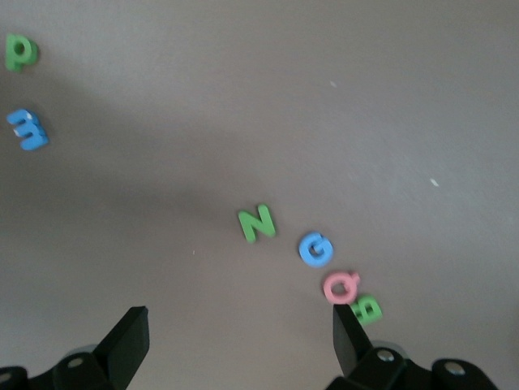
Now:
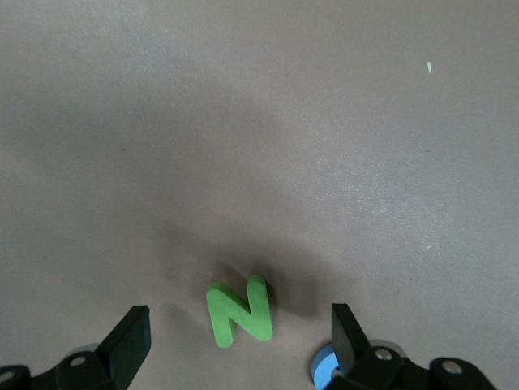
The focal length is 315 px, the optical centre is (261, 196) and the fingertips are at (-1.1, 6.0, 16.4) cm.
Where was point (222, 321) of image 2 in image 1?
[248, 227]
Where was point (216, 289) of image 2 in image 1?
[243, 212]
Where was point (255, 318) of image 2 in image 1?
[265, 224]
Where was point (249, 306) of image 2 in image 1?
[261, 219]
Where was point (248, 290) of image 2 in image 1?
[259, 211]
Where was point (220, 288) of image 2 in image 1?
[245, 211]
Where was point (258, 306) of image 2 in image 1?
[265, 219]
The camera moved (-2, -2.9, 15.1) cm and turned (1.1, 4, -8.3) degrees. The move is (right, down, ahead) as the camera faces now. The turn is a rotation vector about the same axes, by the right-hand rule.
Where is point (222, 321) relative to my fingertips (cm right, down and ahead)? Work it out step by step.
In image 1: (248, 227)
Lens distortion: small
Corrected for the turn = (248, 227) rotated by (-1.1, -4, 8.3) degrees = (221, 229)
Disparity in y = 229 - 321 = -92 px
Pixels from centre = 229 - 196 = 33 px
Depth = (focal length * move down - pixels from centre * move ahead) / disparity = (315 * (-2.9) - 33 * 15.1) / (-92) = (-913.5 - 498.3) / (-92) = -1411.8 / (-92) = 15.3 cm
Right of the camera = (x - centre x) * depth / focal length = (222 - 261) * 15.3 / 315 = -1.9 cm
Down from the camera = (y - centre y) * depth / focal length = (321 - 196) * 15.3 / 315 = 6.1 cm
Offset = (right, down, depth) - fingertips = (-1.9, 6.1, 15.3) - (-1.1, 6.0, 16.4) = (-0.8, 0.1, -1.1) cm
Between the fingers? yes
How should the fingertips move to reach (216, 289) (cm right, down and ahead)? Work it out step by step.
In image 1: (243, 212)
Lens distortion: small
Corrected for the turn = (243, 212) rotated by (-1.1, -4, 8.3) degrees = (218, 214)
Disparity in y = 214 - 289 = -75 px
Pixels from centre = 214 - 196 = 18 px
Depth = (focal length * move down - pixels from centre * move ahead) / disparity = (315 * (-2.9) - 18 * 15.1) / (-75) = (-913.5 - 271.8) / (-75) = -1185.3 / (-75) = 15.8 cm
Right of the camera = (x - centre x) * depth / focal length = (216 - 261) * 15.8 / 315 = -2.3 cm
Down from the camera = (y - centre y) * depth / focal length = (289 - 196) * 15.8 / 315 = 4.7 cm
Offset = (right, down, depth) - fingertips = (-2.3, 4.7, 15.8) - (-1.1, 6.0, 16.4) = (-1.2, -1.3, -0.6) cm
Between the fingers? maybe
